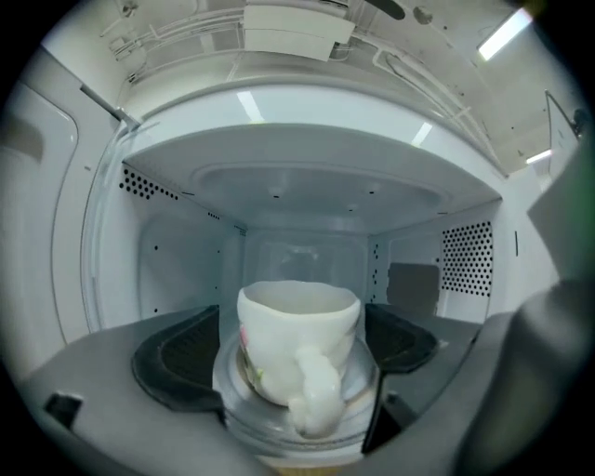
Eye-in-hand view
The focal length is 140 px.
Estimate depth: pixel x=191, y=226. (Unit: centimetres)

14.1

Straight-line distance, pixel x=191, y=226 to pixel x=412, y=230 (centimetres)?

28.7

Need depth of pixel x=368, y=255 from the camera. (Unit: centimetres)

28.5

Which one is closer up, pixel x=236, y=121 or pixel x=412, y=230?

pixel x=236, y=121

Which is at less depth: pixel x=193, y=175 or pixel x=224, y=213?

pixel x=193, y=175

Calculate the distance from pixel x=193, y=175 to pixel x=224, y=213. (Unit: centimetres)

11.2

